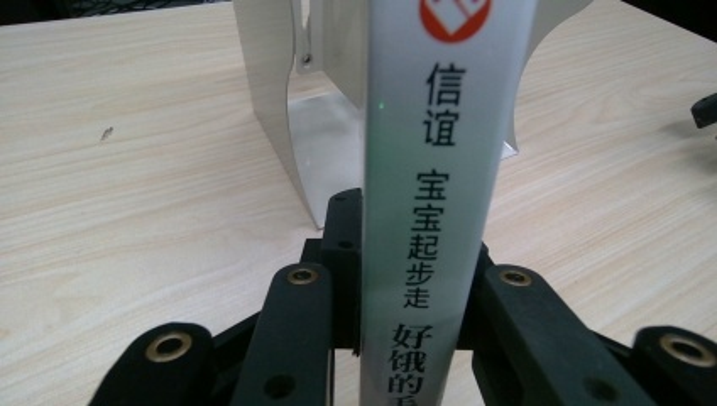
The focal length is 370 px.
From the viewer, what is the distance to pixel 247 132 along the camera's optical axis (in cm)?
28.9

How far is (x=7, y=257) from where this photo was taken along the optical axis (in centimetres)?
20.6

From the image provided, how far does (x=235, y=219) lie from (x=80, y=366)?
106 millimetres

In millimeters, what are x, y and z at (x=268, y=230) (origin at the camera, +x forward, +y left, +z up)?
(231, 57, -17)

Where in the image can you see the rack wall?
[271,109]

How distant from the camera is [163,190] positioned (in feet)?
0.806

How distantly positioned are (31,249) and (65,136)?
103mm

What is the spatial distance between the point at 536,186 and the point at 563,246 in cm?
5.3

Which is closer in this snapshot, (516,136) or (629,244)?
(629,244)

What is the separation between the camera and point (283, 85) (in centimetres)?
18.1

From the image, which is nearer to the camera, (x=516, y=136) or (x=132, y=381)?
(x=132, y=381)

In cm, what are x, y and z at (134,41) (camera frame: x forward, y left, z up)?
(36.7, 22.6, 16.3)

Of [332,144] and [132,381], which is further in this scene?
[332,144]

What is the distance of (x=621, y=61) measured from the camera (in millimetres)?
418

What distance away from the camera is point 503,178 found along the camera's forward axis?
0.910 ft

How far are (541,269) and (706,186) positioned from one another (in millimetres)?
179

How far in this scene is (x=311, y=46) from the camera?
29.9cm

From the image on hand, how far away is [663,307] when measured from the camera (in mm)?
216
